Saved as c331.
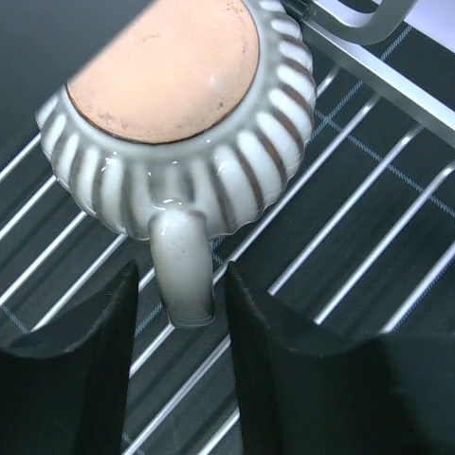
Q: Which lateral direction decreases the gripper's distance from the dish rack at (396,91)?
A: right
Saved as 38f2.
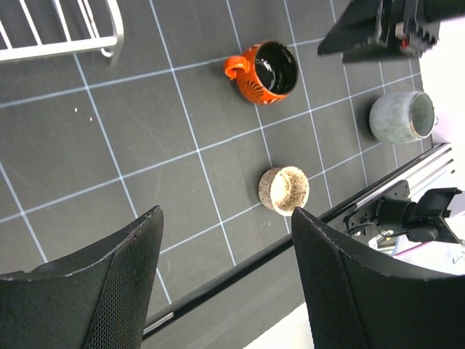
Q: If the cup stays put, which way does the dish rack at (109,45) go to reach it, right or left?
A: right
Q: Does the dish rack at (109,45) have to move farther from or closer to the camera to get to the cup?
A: farther
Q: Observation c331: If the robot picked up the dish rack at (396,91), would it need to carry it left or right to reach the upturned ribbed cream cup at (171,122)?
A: left
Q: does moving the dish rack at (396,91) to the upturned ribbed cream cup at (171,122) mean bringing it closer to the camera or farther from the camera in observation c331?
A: closer
